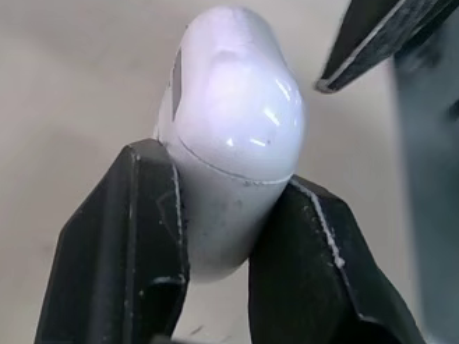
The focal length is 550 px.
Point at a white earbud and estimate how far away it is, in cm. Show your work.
Position in the image: (230, 114)
Endpoints: (171, 155), (304, 119)
Apparent size = sqrt((304 - 171)**2 + (155 - 119)**2) = 138 px
True size ~ 2.0 cm
Distance from the camera = focal length * true size / apparent size = 550 * 2.0 / 138 = 8.0 cm
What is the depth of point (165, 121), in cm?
8.5
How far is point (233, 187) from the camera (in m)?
0.077
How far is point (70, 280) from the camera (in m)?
0.064
